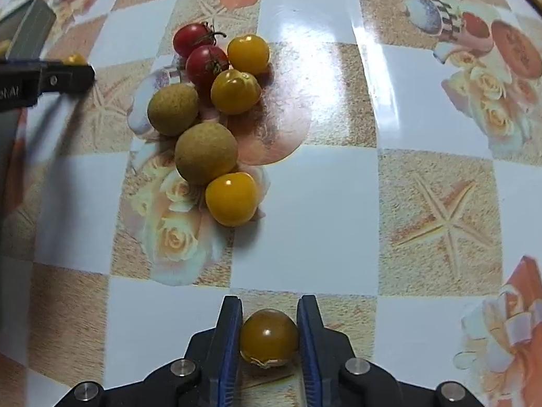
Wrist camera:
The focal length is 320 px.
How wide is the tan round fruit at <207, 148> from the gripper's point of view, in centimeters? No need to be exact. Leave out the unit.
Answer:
3
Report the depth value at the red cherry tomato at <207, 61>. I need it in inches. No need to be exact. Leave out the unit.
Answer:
6
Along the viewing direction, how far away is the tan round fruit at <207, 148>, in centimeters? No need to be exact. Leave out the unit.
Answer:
13
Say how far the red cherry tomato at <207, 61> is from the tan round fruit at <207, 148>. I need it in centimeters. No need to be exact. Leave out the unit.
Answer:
5
